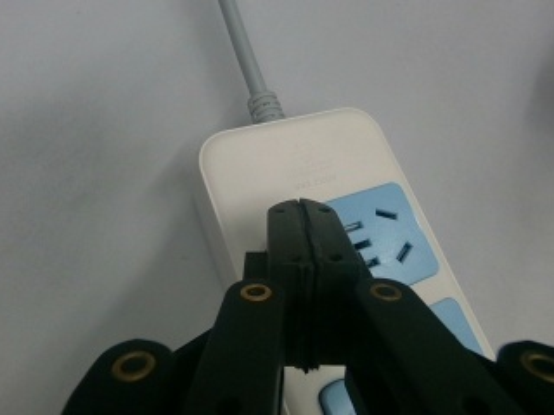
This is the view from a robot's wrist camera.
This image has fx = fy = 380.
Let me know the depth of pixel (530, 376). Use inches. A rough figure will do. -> ~2 in
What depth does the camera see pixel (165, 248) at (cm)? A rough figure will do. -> ~13 cm
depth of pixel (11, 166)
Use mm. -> ~126 mm
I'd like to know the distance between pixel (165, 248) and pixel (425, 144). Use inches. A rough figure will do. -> ~5 in
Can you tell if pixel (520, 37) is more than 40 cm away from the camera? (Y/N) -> N
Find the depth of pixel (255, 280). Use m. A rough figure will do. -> ~0.07 m
